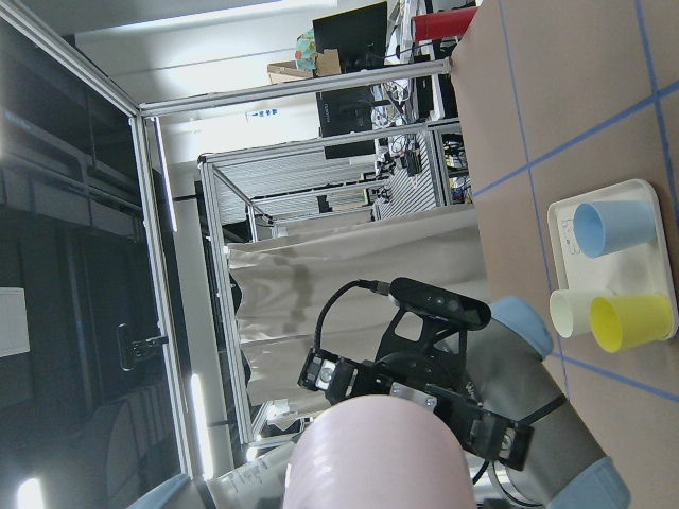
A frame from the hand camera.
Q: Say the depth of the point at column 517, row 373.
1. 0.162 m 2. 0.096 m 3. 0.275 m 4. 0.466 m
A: 4.
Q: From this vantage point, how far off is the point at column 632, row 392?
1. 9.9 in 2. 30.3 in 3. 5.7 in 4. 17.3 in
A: 2.
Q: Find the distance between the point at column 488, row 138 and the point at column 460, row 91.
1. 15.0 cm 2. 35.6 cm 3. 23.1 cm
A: 3.
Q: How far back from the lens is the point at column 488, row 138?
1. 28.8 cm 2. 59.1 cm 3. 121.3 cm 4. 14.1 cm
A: 3.
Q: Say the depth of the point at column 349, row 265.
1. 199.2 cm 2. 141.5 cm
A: 1.
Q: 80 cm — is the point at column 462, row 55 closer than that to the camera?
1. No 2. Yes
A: 1.
